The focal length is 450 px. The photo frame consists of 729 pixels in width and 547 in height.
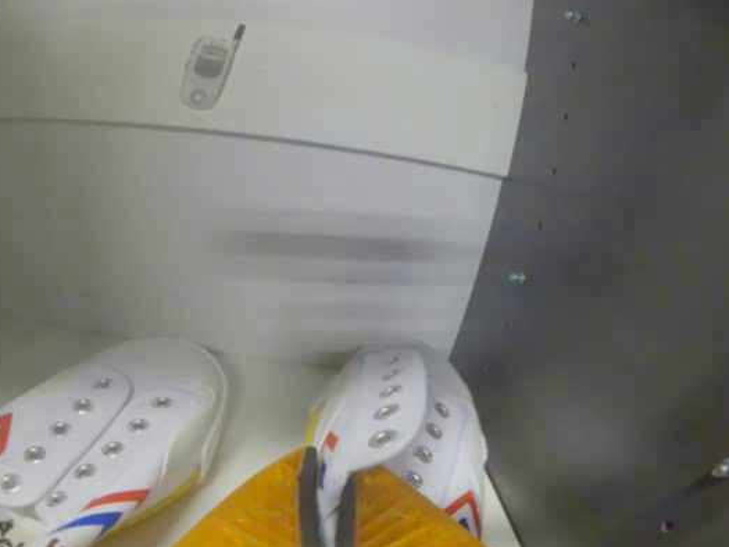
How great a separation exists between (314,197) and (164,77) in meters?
0.12

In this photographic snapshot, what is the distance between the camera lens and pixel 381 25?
0.21 meters

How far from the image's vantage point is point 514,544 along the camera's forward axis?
16.0 centimetres

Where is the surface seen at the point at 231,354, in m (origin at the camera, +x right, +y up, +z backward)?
(-0.087, -0.061, -0.285)

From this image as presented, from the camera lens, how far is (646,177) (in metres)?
0.13

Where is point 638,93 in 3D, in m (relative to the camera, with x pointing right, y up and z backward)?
(0.101, 0.074, -0.132)

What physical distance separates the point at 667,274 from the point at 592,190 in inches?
2.32

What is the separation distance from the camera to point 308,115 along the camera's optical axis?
23.0 centimetres

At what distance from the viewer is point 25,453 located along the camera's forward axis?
11.9 centimetres

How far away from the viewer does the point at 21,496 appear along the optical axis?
0.329 ft

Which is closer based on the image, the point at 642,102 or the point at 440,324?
the point at 642,102

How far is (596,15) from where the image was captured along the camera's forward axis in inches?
5.97

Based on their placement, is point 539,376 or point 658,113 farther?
point 539,376

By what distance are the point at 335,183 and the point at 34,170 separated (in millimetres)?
188

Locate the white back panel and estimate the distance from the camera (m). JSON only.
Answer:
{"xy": [268, 225], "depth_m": 0.252}

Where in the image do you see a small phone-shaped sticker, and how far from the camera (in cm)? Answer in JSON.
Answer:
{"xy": [207, 71], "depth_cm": 21.3}

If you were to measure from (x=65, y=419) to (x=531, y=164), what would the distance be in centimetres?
25.4

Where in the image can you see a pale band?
(379, 107)

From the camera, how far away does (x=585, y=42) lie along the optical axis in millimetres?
164

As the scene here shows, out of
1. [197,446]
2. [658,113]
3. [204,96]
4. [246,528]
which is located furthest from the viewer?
[204,96]
